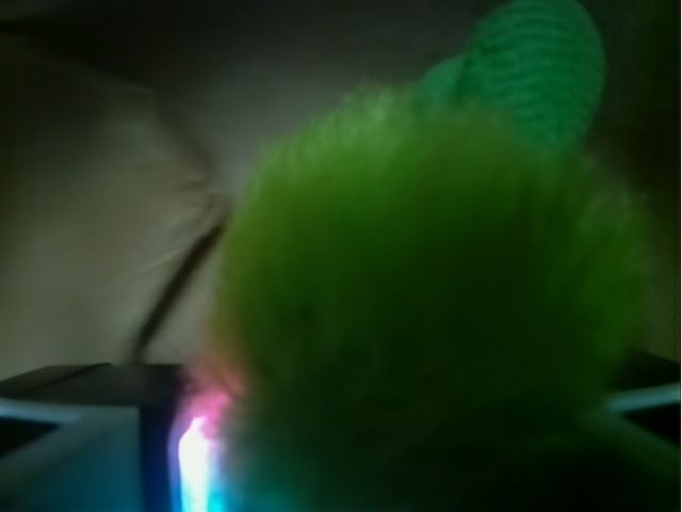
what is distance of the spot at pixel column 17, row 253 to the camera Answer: 7.6 cm
